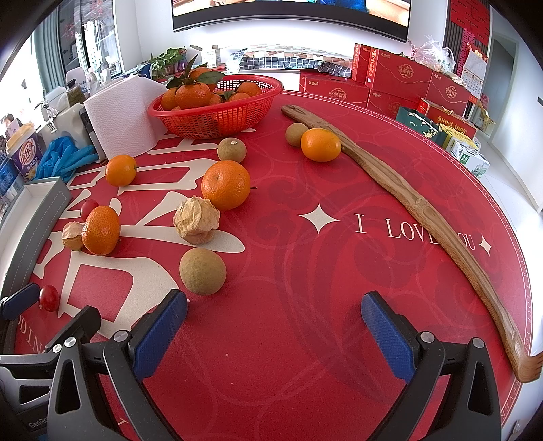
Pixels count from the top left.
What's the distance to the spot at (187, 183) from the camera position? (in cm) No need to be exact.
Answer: 17
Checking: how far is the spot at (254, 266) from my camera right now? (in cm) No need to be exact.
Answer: 13
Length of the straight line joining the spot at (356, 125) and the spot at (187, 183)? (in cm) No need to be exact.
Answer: 24
